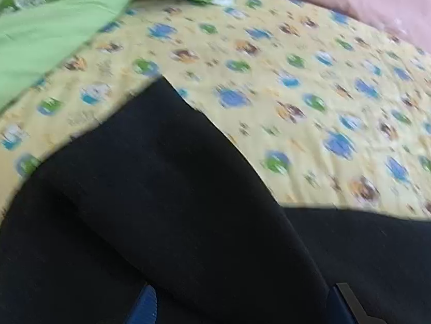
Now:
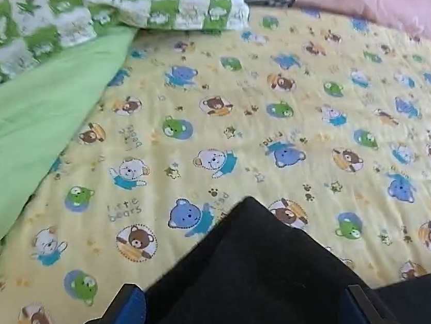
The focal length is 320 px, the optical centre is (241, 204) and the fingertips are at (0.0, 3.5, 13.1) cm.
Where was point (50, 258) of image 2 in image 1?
[13, 144]
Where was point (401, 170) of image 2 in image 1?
[344, 132]
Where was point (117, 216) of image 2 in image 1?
[75, 121]
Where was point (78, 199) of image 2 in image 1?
[48, 107]
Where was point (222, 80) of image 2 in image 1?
[195, 39]
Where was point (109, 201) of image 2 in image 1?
[72, 110]
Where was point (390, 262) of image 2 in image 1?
[312, 199]
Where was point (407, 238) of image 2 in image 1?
[337, 186]
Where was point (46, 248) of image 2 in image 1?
[11, 136]
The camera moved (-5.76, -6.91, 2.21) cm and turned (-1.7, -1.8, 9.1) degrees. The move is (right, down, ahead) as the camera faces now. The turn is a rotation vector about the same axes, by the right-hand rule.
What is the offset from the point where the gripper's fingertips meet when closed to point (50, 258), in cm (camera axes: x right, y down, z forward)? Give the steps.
In image 1: (13, 144)
Lens distortion: too large to triangulate
Estimated depth ≈ 21.3 cm
Right of the camera ≈ -14.7 cm
Down from the camera ≈ 4.1 cm
From the fingertips = (right, down, depth) − fingertips = (-14.7, 4.1, 21.3) − (0.0, 3.5, 13.1) = (-14.7, 0.6, 8.2) cm
Between the fingers? no
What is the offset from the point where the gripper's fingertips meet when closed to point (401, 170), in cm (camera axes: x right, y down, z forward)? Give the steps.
In image 1: (344, 132)
Lens distortion: significant, but it mostly cancels in the depth
Without the rotation = (344, 132) rotated by (1.7, 1.8, -9.1) degrees = (342, 105)
Shift in y = 105 − 170 = -65 px
Pixels from centre = 105 − 204 = -99 px
Depth = (focal length × move down − pixels from centre × move ahead) / shift = (320 × (-6.91) − (-99) × 2.21) / (-65) = (-2211.2 − (-218.79)) / (-65) = -1992.41 / (-65) = 30.7 cm
Right of the camera ≈ 17.0 cm
Down from the camera ≈ -3.6 cm
From the fingertips = (right, down, depth) − fingertips = (17.0, -3.6, 30.7) − (0.0, 3.5, 13.1) = (17.0, -7.1, 17.6) cm
Between the fingers? no
